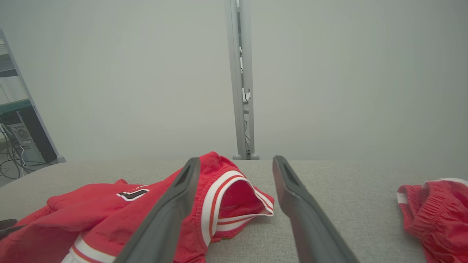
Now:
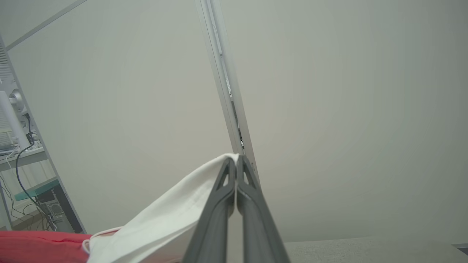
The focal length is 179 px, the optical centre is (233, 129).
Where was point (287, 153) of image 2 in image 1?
[284, 85]
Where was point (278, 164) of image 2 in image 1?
[273, 96]
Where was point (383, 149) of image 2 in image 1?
[377, 91]
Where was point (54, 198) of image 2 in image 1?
[20, 121]
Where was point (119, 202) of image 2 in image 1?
[96, 124]
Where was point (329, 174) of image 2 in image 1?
[321, 112]
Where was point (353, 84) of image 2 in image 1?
[365, 15]
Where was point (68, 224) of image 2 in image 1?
[38, 151]
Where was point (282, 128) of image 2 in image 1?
[285, 55]
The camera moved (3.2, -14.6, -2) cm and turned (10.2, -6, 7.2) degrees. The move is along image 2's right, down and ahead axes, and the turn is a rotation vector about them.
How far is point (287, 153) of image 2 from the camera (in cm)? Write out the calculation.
Same point in image 1: (284, 85)
Lens distortion: small
Corrected for the turn = (284, 85) rotated by (-10.2, 6, -7.2) degrees = (299, 110)
Shift in y = 110 − 153 = -43 px
Pixels from centre = 110 − 129 = -19 px
Depth = (focal length × move down − pixels from centre × move ahead) / shift = (179 × (-14.6) − (-19) × (-2)) / (-43) = (-2613.4 − 38) / (-43) = -2651.4 / (-43) = 61.7 cm
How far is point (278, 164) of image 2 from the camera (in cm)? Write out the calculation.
Same point in image 1: (273, 96)
Lens distortion: small
Corrected for the turn = (273, 96) rotated by (-10.2, 6, -7.2) degrees = (290, 122)
Shift in y = 122 − 164 = -42 px
Pixels from centre = 122 − 129 = -7 px
Depth = (focal length × move down − pixels from centre × move ahead) / shift = (179 × (-14.6) − (-7) × (-2)) / (-42) = (-2613.4 − 14) / (-42) = -2627.4 / (-42) = 62.6 cm
